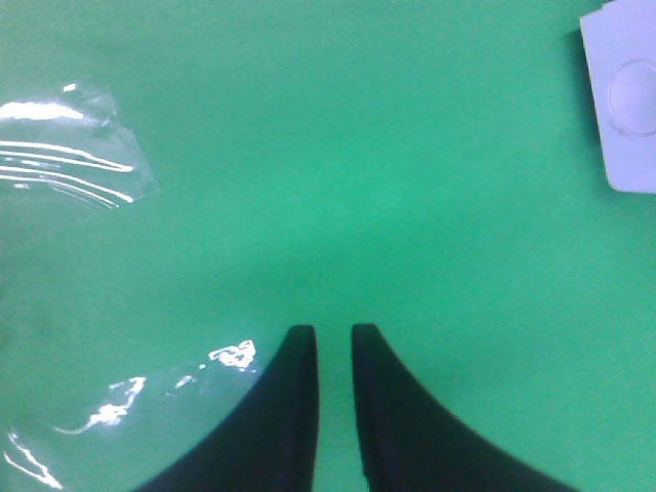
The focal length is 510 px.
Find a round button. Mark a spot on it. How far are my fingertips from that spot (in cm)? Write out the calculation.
Where the fingertips would meet: pixel (329, 359), depth ≈ 12.0 cm
Round button: pixel (631, 94), depth ≈ 24.6 cm
Forward = object depth - fingertip depth = 24.6 - 12.0 = 12.6 cm
Right of the fingertips ≈ 14.4 cm
Down from the fingertips ≈ -9.4 cm
Distance = √(forward² + right² + down²) = √(12.6² + 14.4² + (-9.4)²) = 21.3 cm
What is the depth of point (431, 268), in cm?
27.6
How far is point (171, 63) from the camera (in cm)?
22.7
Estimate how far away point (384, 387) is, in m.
0.090
